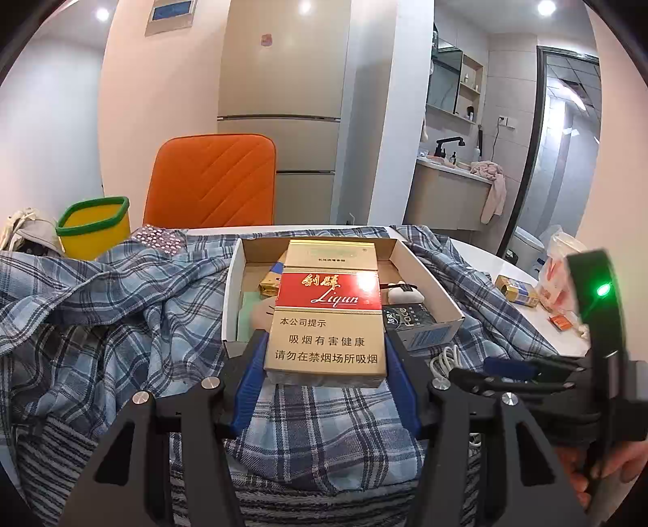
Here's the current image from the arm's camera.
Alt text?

A gripper with blue finger pads at a red and gold Liqun cigarette pack above an open box on a plaid cloth.

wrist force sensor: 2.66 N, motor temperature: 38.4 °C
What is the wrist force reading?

2.66 N

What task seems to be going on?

Moving a cigarette pack into or out of a box

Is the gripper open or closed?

The gripper is partly open, with its fingers on either side of a cigarette pack.

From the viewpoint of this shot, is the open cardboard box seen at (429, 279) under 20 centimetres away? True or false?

False

